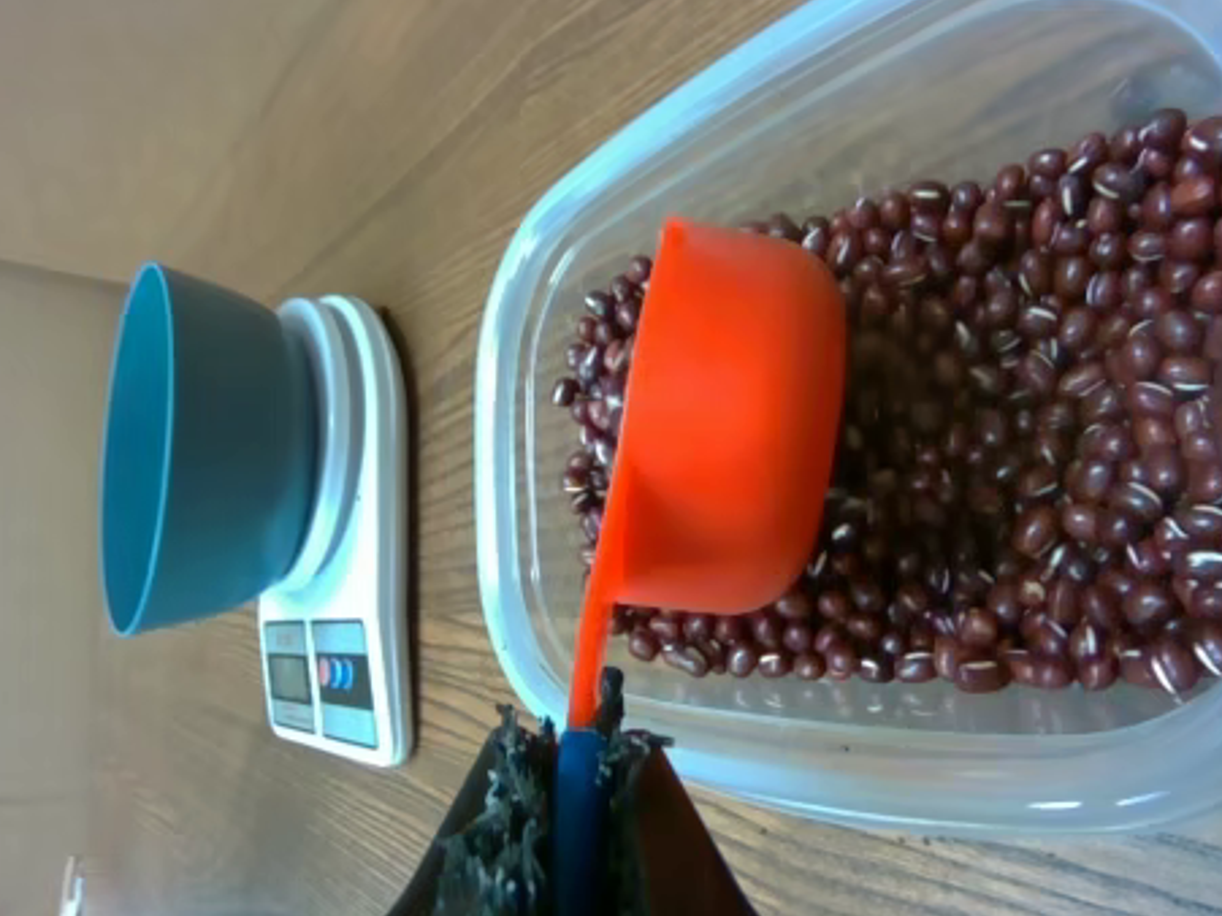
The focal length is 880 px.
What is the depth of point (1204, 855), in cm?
14.6
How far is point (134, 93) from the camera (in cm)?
64.6
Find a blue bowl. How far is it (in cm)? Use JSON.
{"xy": [212, 410], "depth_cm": 33.8}
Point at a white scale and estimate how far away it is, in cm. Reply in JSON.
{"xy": [331, 613], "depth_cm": 40.1}
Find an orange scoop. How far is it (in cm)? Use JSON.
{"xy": [730, 418], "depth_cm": 12.0}
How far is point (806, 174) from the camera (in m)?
0.160
